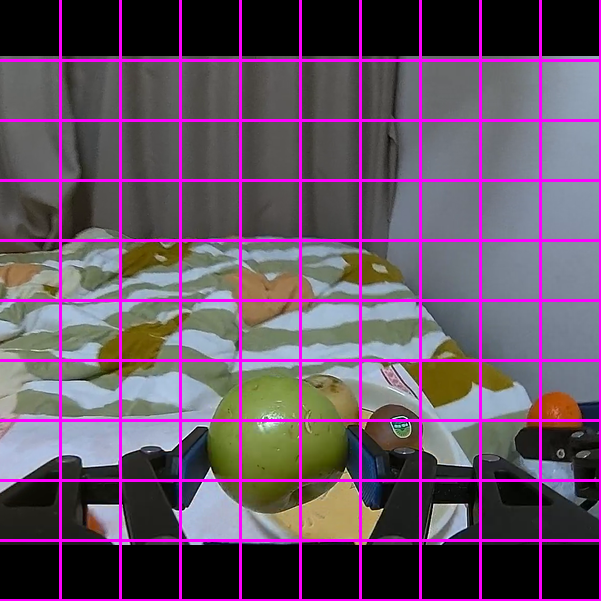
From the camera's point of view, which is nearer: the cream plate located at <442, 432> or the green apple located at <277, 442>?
green apple
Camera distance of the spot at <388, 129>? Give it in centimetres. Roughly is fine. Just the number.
125
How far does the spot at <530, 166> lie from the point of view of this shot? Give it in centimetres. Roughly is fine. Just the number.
73
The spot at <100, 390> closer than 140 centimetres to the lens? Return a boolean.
true
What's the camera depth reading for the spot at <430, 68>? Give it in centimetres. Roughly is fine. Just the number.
101
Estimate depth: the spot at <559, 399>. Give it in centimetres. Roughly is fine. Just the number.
18
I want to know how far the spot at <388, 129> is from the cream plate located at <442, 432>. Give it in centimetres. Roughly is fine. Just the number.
118
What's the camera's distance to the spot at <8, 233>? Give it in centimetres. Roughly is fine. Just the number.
106
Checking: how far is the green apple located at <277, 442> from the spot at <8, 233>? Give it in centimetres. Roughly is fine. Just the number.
142
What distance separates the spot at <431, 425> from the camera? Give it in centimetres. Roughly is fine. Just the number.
34
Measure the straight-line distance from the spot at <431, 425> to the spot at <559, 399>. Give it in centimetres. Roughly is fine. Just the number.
17
